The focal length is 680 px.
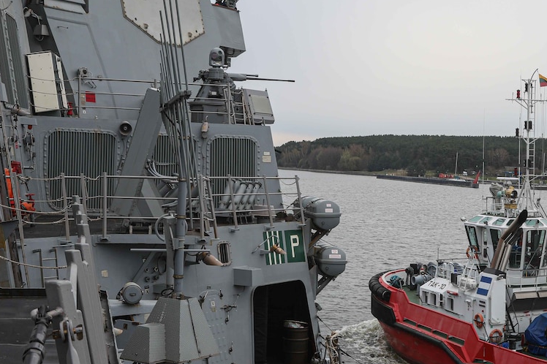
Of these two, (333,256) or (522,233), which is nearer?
(333,256)

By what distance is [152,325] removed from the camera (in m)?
6.43

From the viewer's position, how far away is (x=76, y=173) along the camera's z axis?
1243 cm

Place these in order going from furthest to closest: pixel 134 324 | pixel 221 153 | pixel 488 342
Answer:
pixel 488 342 → pixel 221 153 → pixel 134 324

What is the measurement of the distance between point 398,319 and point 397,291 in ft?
3.13

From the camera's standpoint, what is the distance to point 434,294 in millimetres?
18289

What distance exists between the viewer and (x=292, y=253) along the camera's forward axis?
37.3 feet

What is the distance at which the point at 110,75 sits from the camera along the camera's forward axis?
14.6 meters

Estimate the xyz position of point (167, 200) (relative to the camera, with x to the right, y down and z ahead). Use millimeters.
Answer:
(-1712, 304, 11720)

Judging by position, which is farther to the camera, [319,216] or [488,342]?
[488,342]

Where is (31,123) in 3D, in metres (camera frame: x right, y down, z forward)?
(-3.99, -0.99, 12.15)

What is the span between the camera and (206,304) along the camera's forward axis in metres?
10.2

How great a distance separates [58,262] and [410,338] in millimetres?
12043

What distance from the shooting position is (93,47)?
1452 cm

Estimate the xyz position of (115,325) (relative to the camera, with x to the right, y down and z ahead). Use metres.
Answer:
(-2.09, 1.93, 9.67)

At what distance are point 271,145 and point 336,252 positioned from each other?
8.71 feet

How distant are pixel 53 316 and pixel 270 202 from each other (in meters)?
9.41

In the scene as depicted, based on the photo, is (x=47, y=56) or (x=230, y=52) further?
(x=230, y=52)

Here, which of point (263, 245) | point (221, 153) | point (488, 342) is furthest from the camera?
point (488, 342)

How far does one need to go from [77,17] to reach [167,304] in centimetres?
952

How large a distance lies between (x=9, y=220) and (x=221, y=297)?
10.6ft

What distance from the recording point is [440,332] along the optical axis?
17787 millimetres

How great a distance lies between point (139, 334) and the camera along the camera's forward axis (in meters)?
6.41
